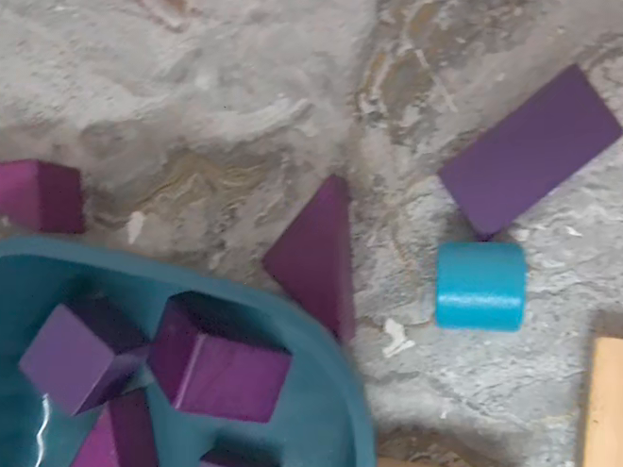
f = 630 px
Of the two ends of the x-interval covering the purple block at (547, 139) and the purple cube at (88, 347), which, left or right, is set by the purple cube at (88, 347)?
Left.
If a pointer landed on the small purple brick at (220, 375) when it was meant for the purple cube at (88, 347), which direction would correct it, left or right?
Left.
